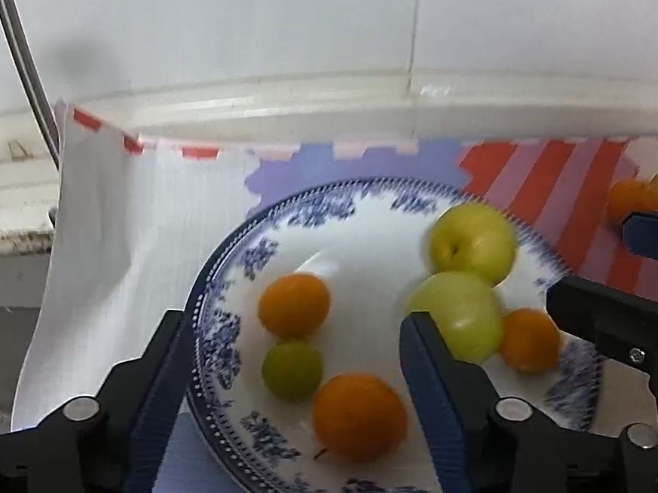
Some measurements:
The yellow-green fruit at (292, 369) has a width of 0.03 meters.
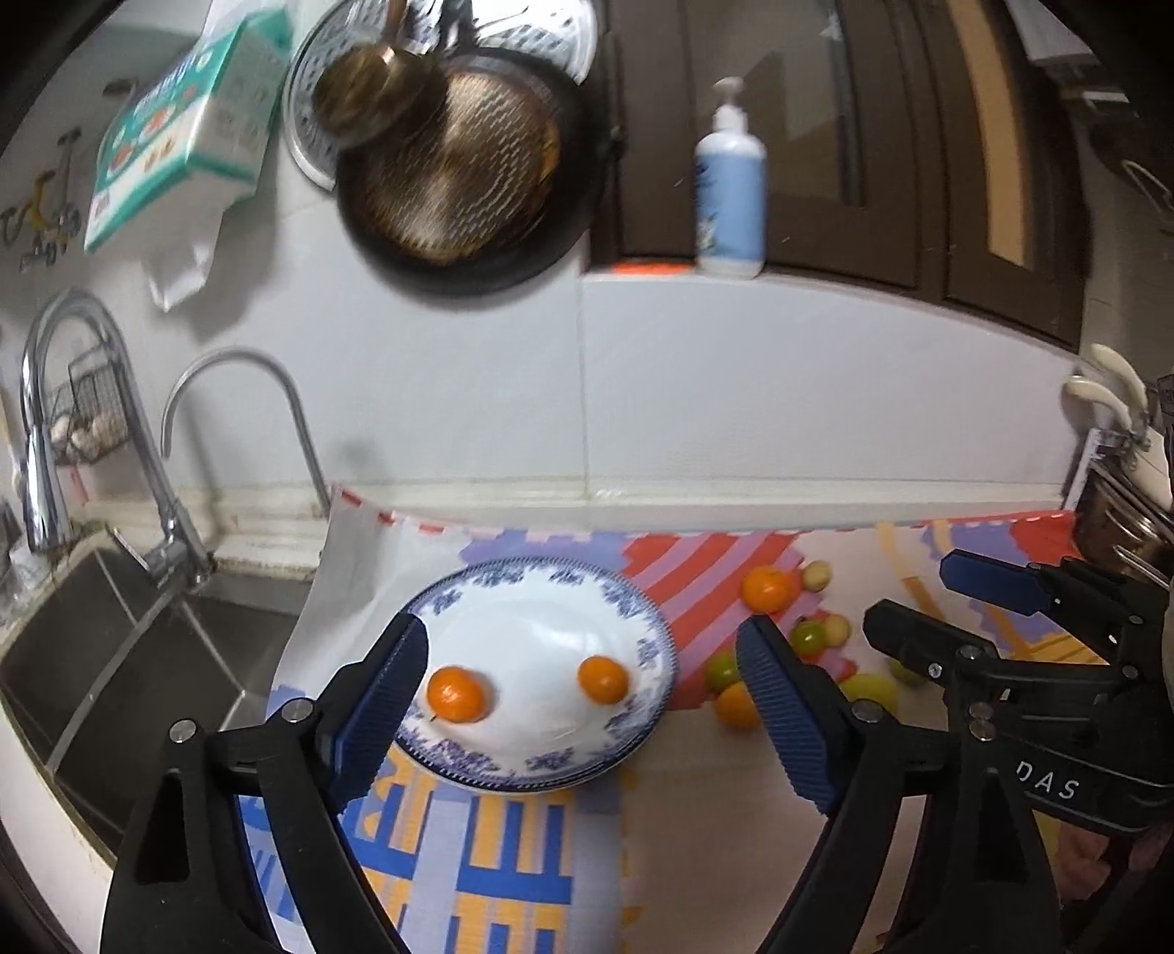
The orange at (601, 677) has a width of 0.03 meters.
